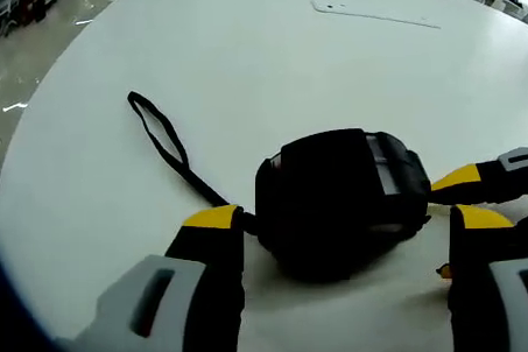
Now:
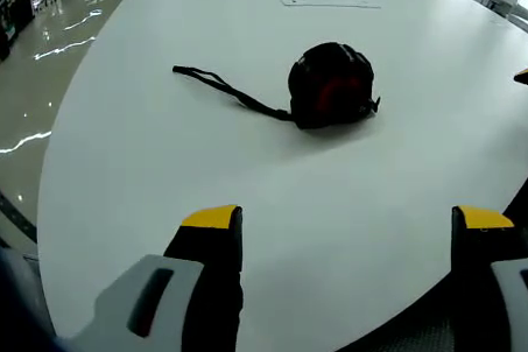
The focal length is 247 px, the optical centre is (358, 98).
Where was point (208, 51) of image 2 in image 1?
[183, 72]
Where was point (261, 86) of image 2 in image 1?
[234, 152]
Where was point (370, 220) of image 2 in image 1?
out of view
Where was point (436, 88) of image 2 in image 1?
hidden
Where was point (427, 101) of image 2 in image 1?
hidden
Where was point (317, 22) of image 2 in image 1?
[353, 41]
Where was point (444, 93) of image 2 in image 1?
hidden
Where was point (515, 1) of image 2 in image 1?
out of view
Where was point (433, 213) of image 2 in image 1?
out of view
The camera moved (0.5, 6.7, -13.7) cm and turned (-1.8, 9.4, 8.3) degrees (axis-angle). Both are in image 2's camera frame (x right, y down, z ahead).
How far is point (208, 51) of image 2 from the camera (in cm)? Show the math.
Match in image 1: (183, 72)
Lens distortion: too large to triangulate
Depth: about 31.7 cm
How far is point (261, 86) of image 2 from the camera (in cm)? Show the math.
Match in image 1: (234, 152)
Lens distortion: too large to triangulate
Depth: about 29.1 cm
